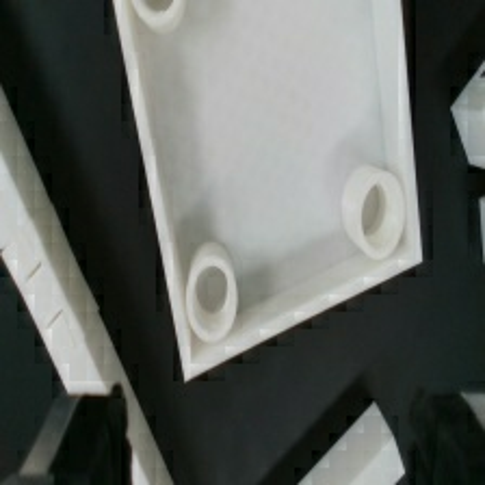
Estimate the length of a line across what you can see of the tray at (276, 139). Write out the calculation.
Physical size ≈ 16.4 cm
Edges: (150, 190), (410, 142)
Size in the image = √((410 − 150)² + (190 − 142)²) = 264 px
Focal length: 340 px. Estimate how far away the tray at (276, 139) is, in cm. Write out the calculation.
Depth = focal length × physical size / size in the image = 340 × 16.4 / 264 = 21.1 cm
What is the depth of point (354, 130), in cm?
23.9
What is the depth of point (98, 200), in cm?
22.4
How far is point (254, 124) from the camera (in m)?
0.230
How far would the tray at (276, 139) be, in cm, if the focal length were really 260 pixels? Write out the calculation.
Depth = focal length × physical size / size in the image = 260 × 16.4 / 264 = 16.2 cm
